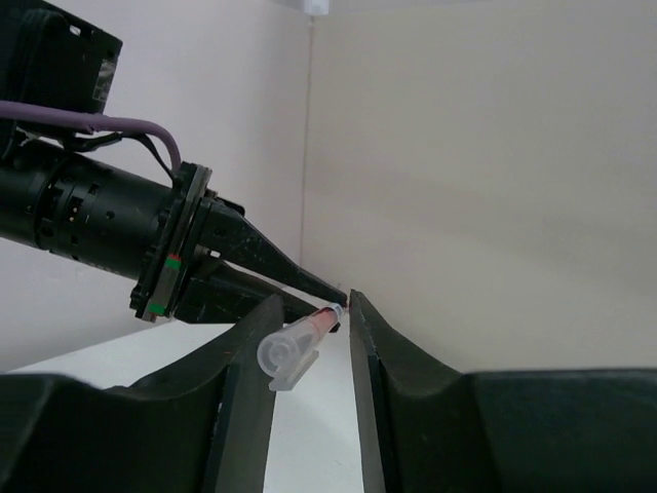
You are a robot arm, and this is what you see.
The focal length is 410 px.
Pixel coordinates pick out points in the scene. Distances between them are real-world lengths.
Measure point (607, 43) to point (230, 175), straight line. ~597 millimeters.
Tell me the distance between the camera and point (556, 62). ~511 millimeters.
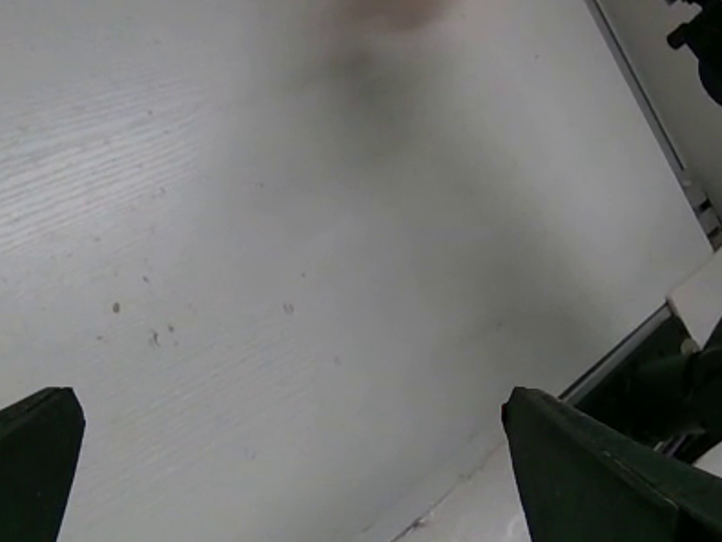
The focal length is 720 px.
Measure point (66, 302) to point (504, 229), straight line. ~345 millimeters.
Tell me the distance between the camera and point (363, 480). ~445 millimeters.
